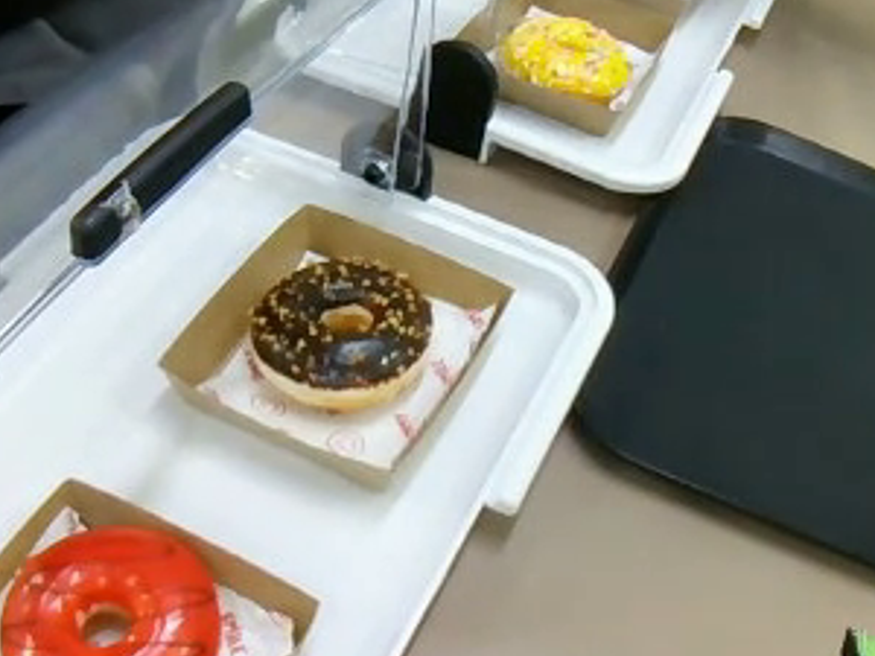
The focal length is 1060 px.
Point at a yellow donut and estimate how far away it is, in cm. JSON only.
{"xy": [567, 53], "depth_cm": 72.9}
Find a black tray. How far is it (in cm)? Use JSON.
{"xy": [815, 357], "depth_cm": 61.7}
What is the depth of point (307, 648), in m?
0.44
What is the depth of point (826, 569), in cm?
51.7
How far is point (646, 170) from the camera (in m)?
0.67
